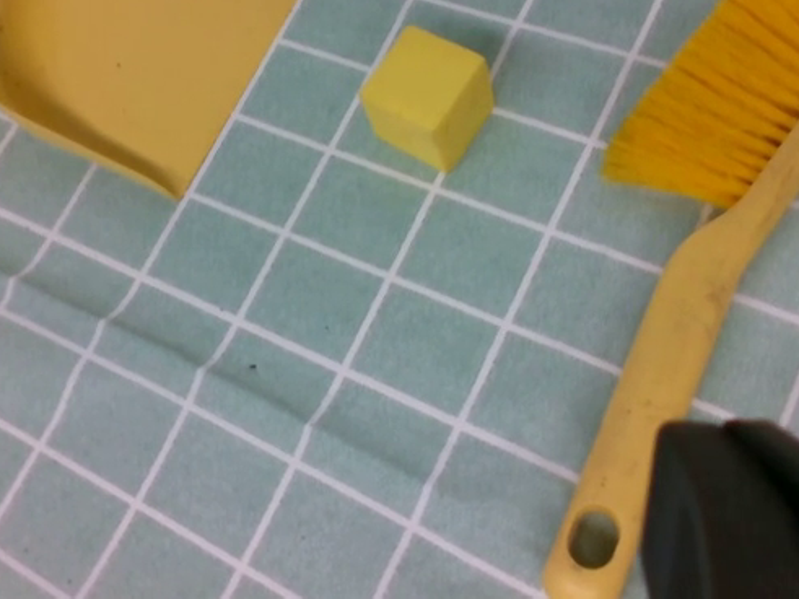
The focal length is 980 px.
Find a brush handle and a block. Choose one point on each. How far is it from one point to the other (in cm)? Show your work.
Brush handle: at (663, 357), depth ≈ 31.5 cm
Block: at (430, 95), depth ≈ 35.2 cm
Gap in the image plane ≈ 11.4 cm
Depth gap = 35.2 − 31.5 = 3.7 cm
Straight-line distance = √(gap in the image plane² + depth gap²) = √(11.4² + 3.7²) = 12.0 cm
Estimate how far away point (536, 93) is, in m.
0.380
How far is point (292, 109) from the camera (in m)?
0.403
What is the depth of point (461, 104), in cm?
35.6
